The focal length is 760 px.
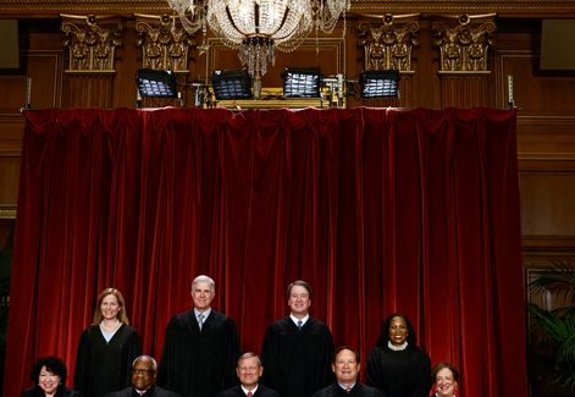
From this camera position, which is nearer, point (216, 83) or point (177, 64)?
point (216, 83)

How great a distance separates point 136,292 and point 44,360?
99 cm

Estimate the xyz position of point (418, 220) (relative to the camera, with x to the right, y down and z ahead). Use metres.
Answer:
(0.98, 0.17, 5.68)

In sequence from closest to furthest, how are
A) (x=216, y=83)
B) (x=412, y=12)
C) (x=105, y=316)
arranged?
(x=105, y=316)
(x=216, y=83)
(x=412, y=12)

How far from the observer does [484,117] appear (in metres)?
5.73

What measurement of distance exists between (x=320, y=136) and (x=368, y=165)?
424 mm

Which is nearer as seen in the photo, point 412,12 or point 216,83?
point 216,83

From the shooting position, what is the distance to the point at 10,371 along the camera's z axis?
18.2ft

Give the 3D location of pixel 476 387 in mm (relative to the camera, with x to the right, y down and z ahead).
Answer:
(1366, 1366, 5445)

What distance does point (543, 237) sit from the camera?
25.4 ft

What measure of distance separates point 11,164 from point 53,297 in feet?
9.66

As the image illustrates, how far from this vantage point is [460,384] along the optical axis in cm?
546

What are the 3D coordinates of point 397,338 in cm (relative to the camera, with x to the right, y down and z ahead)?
(76, 97, 523)

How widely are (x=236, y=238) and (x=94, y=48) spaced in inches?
142

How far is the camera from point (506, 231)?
559 cm

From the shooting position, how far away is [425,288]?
221 inches

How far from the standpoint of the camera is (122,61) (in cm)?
827

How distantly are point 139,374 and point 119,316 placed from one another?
2.17 ft

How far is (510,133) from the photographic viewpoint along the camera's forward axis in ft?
18.7

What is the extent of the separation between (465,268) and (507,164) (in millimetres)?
839

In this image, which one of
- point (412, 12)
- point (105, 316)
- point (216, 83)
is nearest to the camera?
point (105, 316)

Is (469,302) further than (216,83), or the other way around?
(216,83)

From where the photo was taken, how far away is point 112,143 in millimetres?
5823
